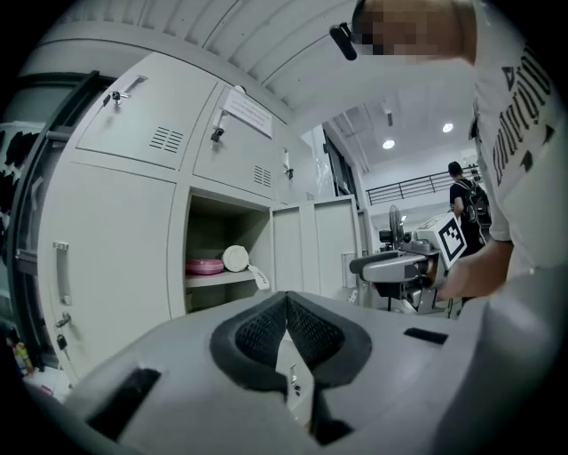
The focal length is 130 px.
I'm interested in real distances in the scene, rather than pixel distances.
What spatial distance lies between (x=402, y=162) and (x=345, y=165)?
273.8 cm

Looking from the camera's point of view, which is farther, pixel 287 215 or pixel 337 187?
pixel 337 187

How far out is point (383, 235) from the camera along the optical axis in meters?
1.408

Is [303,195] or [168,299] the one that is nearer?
[168,299]

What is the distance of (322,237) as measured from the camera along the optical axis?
0.364 meters

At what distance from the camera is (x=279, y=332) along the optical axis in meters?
0.085

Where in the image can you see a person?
[463,200]

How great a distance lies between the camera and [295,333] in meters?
0.085

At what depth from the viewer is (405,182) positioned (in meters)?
4.225

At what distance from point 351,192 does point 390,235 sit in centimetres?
340.1

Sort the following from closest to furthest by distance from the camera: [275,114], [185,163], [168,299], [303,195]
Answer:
[168,299] → [185,163] → [303,195] → [275,114]

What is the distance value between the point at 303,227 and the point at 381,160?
6701 millimetres

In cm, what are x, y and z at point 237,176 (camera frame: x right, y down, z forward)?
(-13.2, -14.1, 35.5)

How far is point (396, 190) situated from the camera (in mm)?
4496

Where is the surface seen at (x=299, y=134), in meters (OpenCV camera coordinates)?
(0.194, -1.169, 1.508)

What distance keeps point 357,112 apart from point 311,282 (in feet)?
16.224

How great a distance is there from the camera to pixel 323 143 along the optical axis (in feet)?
7.600

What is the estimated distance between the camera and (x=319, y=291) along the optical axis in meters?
0.344
